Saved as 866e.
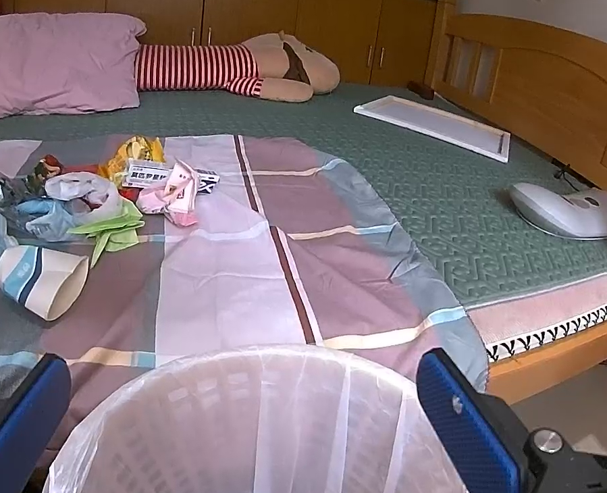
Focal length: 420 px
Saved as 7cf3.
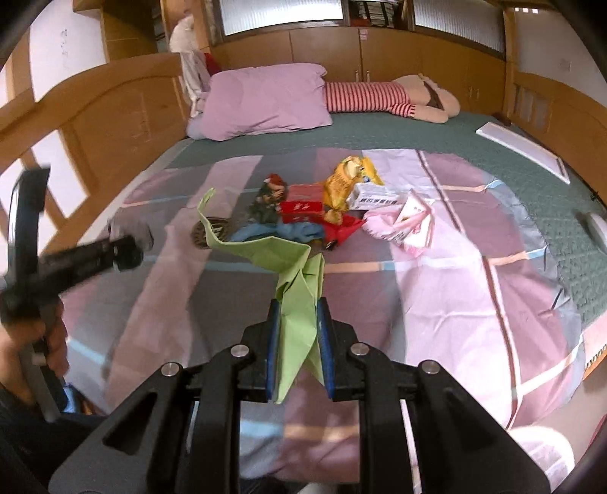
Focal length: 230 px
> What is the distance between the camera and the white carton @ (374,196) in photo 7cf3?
As far as I can tell, the white carton @ (374,196) in photo 7cf3 is 29.6 centimeters from the camera.
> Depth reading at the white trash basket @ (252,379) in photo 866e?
Relative to the camera, the white trash basket @ (252,379) in photo 866e sits at a depth of 31.5 centimeters.
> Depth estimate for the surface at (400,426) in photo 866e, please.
The surface at (400,426) in photo 866e sits 28.4 centimeters from the camera.
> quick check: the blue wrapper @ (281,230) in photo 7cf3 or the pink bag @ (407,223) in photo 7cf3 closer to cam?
In the comparison between the blue wrapper @ (281,230) in photo 7cf3 and the pink bag @ (407,223) in photo 7cf3, the closer to the camera is the pink bag.
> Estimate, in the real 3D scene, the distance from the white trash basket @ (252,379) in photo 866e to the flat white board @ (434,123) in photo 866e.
Straight-line distance, the white trash basket @ (252,379) in photo 866e to the flat white board @ (434,123) in photo 866e: 115.9 centimeters.
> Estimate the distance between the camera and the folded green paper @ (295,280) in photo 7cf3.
The distance between the lens and the folded green paper @ (295,280) in photo 7cf3 is 12.9 centimeters.
